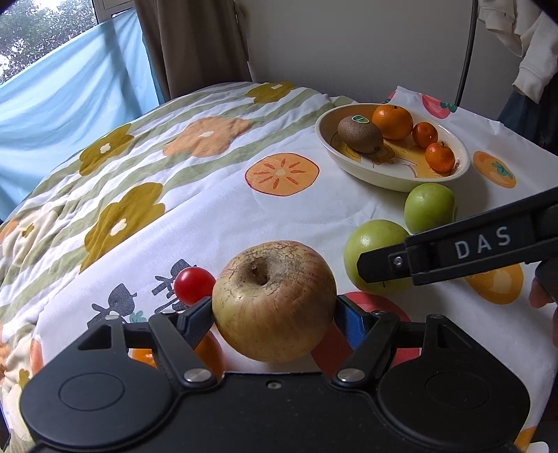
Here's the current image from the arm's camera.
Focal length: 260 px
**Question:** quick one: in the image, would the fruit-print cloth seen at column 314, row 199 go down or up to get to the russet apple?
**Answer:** Down.

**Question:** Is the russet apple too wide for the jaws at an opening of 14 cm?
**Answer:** No.

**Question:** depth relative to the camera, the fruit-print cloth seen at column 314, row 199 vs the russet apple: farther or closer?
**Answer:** Farther.

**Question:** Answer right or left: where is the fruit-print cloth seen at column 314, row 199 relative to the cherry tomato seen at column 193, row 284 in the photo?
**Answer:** Right.

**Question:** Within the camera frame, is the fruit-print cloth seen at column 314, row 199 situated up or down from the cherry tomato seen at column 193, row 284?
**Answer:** Up.

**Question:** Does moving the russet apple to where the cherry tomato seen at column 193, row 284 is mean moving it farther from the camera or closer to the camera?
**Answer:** Farther.

